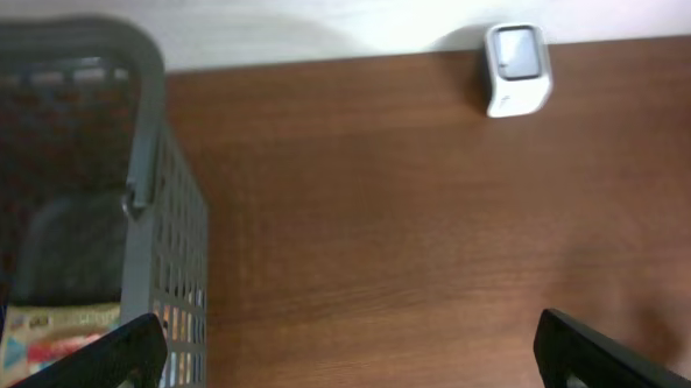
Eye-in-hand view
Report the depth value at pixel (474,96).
About 24.8 in from the camera.
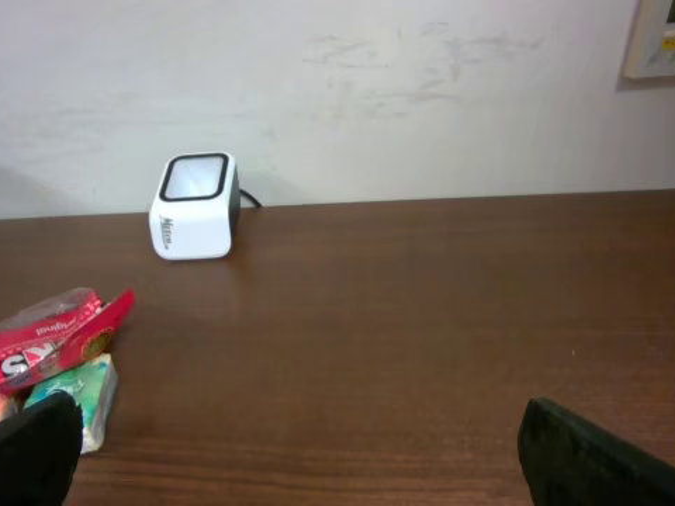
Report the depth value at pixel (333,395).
About 12.9 in from the camera.
